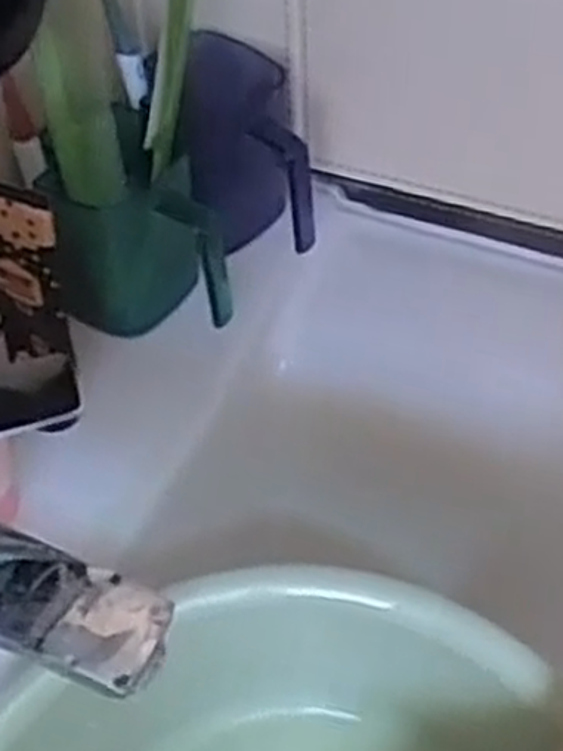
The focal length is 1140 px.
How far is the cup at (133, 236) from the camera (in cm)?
59.7
